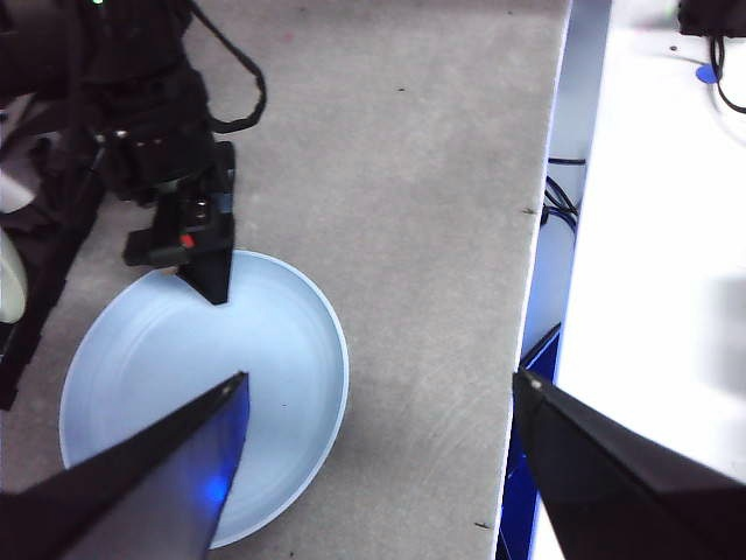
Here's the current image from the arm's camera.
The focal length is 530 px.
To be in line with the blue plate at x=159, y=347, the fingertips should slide 6.5 in left.
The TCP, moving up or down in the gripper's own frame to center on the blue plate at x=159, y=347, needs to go 4.4 in down.
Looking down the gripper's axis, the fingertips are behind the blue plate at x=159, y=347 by 9.4 in.
